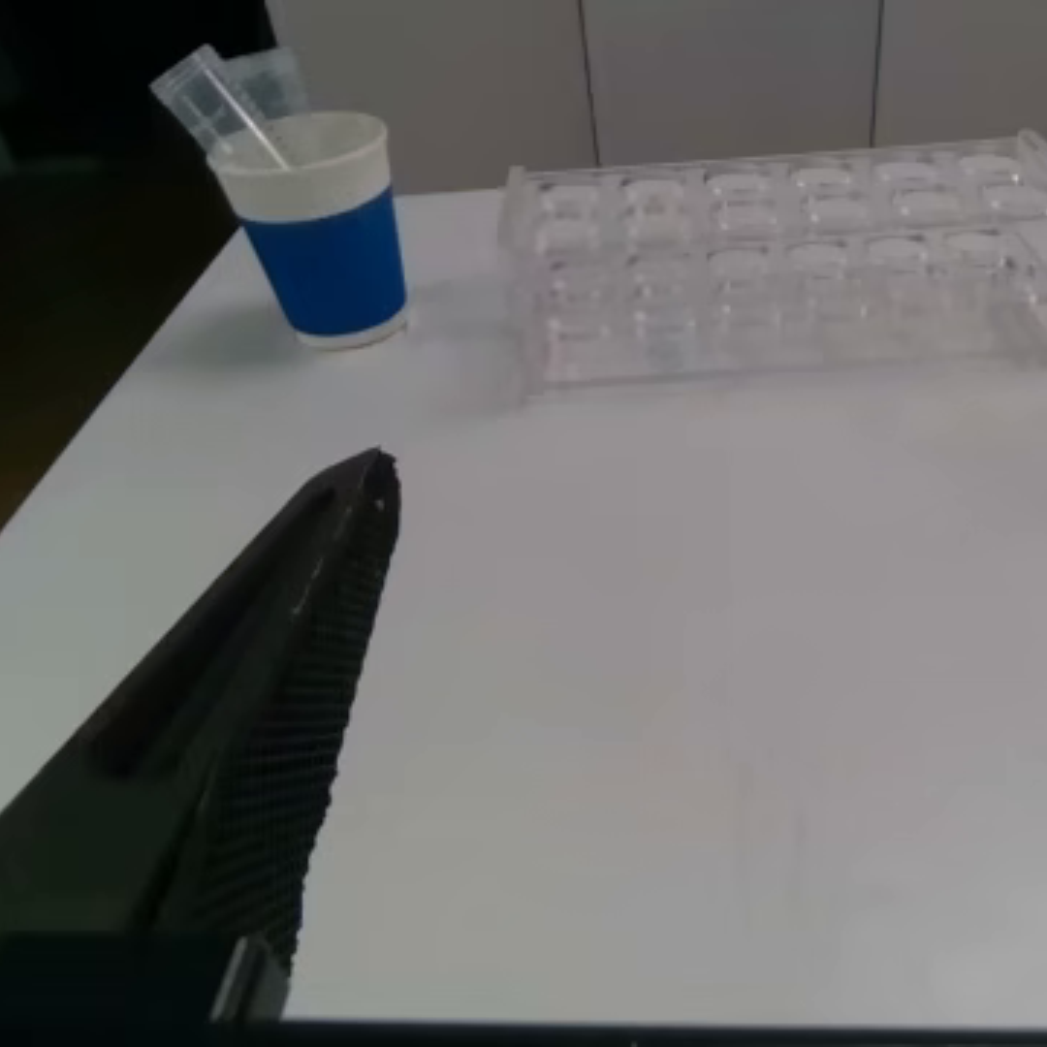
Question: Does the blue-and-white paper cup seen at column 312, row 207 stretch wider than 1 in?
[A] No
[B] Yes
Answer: B

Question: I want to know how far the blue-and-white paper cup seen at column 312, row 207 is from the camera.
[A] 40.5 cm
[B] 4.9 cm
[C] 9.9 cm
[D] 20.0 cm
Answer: A

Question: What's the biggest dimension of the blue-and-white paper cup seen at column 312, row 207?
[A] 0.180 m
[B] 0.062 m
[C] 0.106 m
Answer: C

